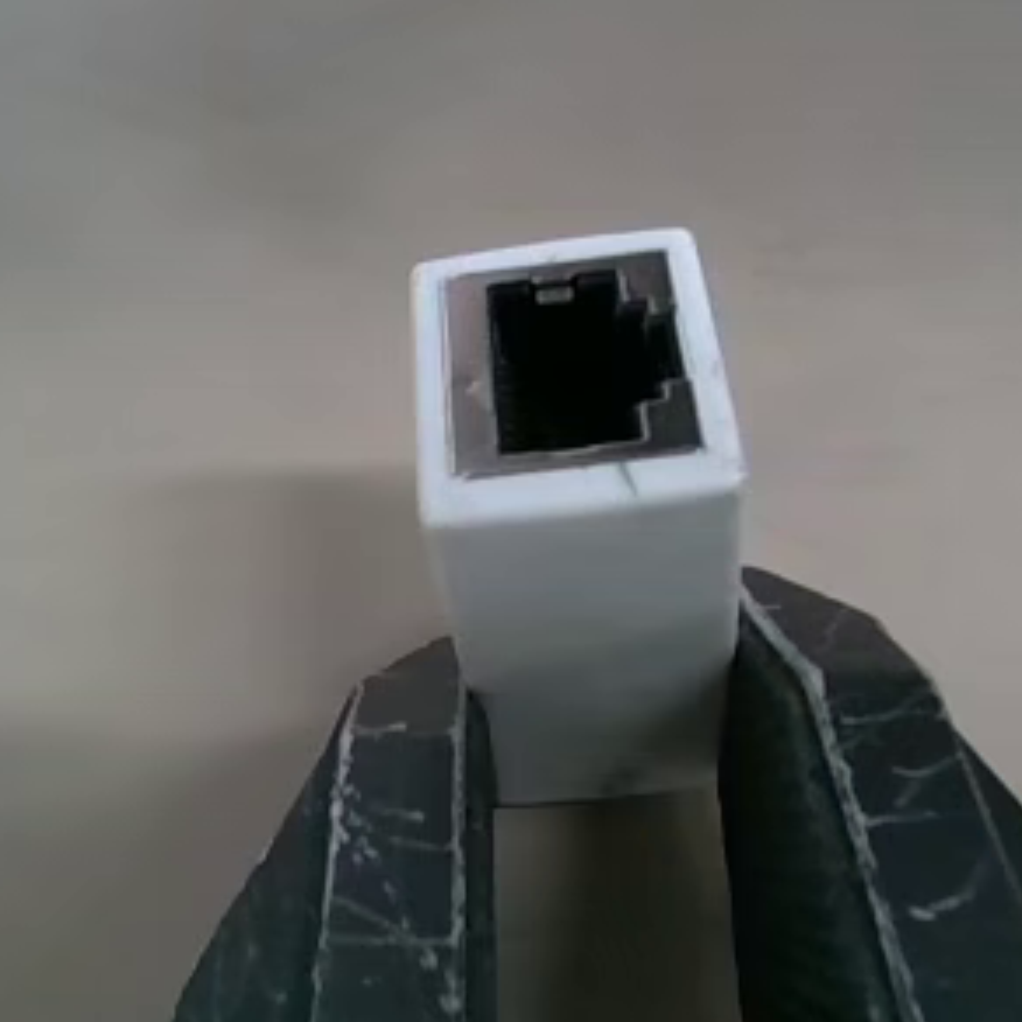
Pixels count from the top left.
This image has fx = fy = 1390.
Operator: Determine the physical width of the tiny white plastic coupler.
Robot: About 0.017 m
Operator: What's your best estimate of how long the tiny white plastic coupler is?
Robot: About 0.038 m
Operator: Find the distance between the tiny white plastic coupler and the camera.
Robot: About 0.077 m
